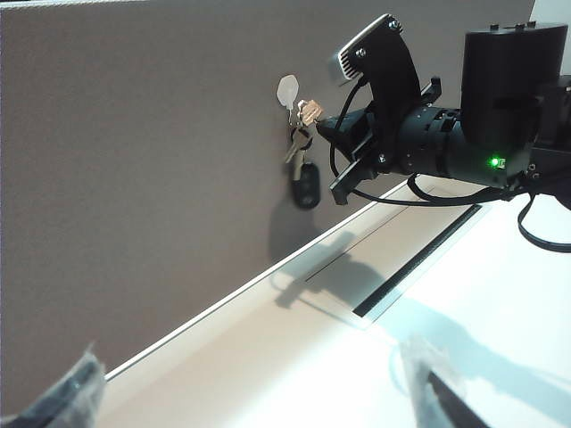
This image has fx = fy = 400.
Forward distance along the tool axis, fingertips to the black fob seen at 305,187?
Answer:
About 394 millimetres.
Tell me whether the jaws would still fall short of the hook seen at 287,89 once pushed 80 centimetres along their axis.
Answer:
No.
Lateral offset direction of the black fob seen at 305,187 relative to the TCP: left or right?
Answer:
Right.
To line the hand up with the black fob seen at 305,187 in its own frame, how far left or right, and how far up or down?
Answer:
21 millimetres right; 135 millimetres down.
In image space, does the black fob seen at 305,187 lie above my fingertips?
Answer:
Yes.
